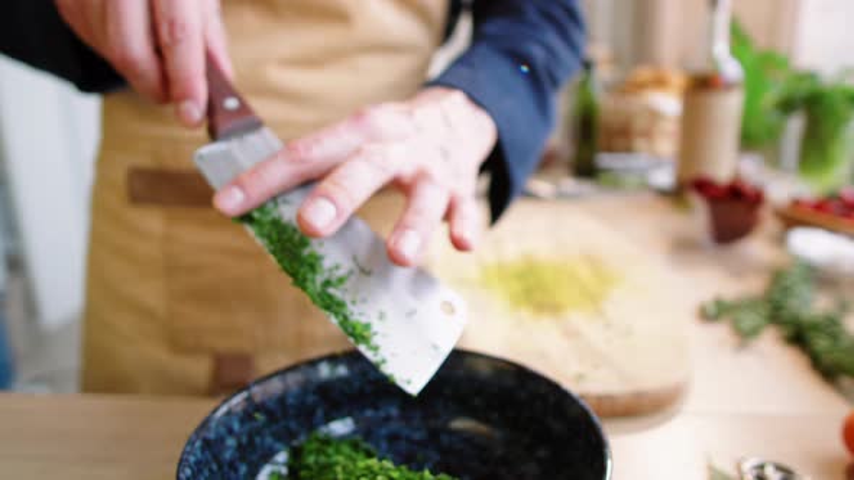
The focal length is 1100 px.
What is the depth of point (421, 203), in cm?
78.4
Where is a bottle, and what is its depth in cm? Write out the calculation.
Position in the image: (586, 123)
Opposite edges: (585, 177), (588, 60)
Apparent size = √((588 − 585)² + (177 − 60)²) = 117 px
Actual size ≈ 17.2 cm
Distance from the camera = focal length × actual size ÷ apparent size = 1100 × 17.2 ÷ 117 = 161.7 cm
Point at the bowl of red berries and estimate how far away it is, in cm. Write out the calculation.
Position in the image: (730, 207)
Opposite edges: (704, 178), (750, 232)
Apparent size = √((750 − 704)² + (232 − 178)²) = 71 px
Actual size ≈ 7.8 cm
Distance from the camera = focal length × actual size ÷ apparent size = 1100 × 7.8 ÷ 71 = 120.8 cm
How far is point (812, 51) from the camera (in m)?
1.835
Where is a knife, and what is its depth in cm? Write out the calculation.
Position in the image: (336, 260)
Opposite edges: (209, 55), (437, 367)
Apparent size = √((437 − 209)² + (367 − 55)²) = 386 px
Actual size ≈ 26.8 cm
Distance from the camera = focal length × actual size ÷ apparent size = 1100 × 26.8 ÷ 386 = 76.4 cm
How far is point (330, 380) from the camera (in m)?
0.780
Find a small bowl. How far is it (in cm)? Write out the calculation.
Position in the image: (733, 219)
Opposite edges: (711, 224), (759, 211)
Apparent size = √((759 − 711)² + (224 − 211)²) = 50 px
Actual size ≈ 5.4 cm
Distance from the camera = focal length × actual size ÷ apparent size = 1100 × 5.4 ÷ 50 = 118.8 cm
